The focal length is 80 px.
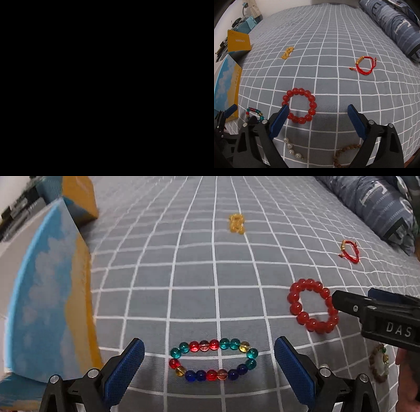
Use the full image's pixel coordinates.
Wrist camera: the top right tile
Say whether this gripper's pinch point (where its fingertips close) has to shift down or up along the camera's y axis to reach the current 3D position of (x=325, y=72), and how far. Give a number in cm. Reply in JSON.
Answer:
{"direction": "up", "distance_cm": 6.4}

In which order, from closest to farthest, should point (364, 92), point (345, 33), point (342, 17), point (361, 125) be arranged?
point (361, 125) < point (364, 92) < point (345, 33) < point (342, 17)

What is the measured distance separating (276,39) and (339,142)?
0.46m

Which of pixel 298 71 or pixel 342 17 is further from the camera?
pixel 342 17

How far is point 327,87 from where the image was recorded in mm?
165

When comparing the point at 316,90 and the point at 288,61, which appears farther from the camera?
the point at 288,61

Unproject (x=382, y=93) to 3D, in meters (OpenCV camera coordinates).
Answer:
(0.151, 0.022, 0.145)

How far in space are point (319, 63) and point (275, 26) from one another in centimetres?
61.1

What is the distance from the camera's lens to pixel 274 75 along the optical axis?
0.629 feet

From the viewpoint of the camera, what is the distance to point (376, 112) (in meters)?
0.13

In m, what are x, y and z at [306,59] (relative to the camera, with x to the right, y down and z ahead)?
(-0.034, -0.066, 0.207)

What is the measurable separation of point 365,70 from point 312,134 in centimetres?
18.9

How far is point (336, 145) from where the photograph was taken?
4.36 inches

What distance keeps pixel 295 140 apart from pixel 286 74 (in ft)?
0.51

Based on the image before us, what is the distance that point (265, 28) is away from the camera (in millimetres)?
504

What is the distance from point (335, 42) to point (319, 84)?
6.78 inches

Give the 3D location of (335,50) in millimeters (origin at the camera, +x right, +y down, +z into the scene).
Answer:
(47, -99, 218)

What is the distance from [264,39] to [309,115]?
1.694ft

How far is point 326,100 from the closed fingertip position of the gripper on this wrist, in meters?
0.03

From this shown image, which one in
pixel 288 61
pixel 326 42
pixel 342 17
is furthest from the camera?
pixel 342 17

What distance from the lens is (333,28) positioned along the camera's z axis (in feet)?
1.04

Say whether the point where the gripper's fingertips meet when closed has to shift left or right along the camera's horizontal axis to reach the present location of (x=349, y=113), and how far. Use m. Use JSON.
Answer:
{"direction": "right", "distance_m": 0.043}

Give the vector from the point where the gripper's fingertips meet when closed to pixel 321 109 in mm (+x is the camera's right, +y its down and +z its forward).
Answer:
(4, 11, 17)

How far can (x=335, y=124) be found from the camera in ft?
0.43

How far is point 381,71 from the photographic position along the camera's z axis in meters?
0.17

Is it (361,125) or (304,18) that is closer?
(361,125)

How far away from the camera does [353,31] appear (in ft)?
0.97
